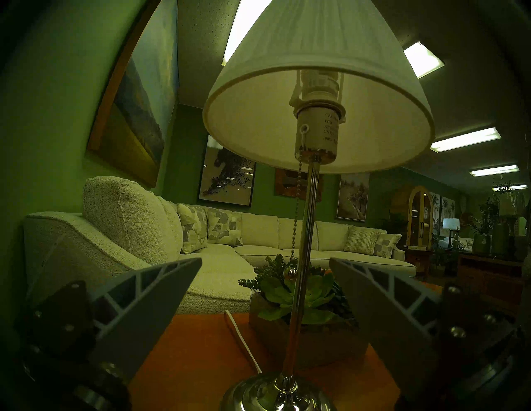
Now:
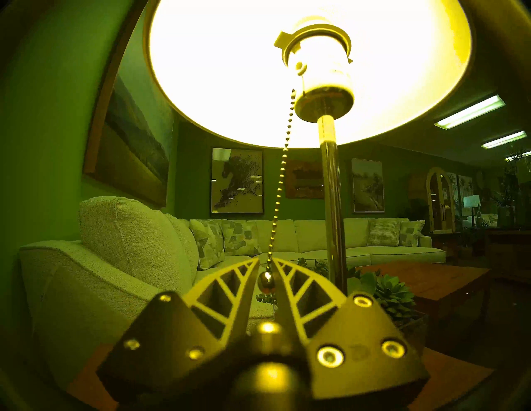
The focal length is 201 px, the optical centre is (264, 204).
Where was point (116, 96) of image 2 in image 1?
[126, 78]
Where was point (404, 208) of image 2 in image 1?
[383, 220]
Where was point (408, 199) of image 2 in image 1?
[389, 212]
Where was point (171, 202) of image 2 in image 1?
[161, 183]
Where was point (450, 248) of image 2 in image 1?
[422, 265]
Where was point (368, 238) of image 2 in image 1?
[345, 244]
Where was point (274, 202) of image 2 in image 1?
[261, 197]
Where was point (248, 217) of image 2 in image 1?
[235, 208]
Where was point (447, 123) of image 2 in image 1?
[439, 146]
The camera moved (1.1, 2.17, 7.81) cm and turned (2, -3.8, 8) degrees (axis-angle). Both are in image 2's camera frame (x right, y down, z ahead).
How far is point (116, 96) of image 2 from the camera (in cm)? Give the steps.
Match in image 1: (126, 78)
Lens distortion: too large to triangulate
Depth ~ 79.4 cm
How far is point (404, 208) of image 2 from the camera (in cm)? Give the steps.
Match in image 1: (383, 220)
Lens distortion: too large to triangulate
Depth ~ 376.6 cm
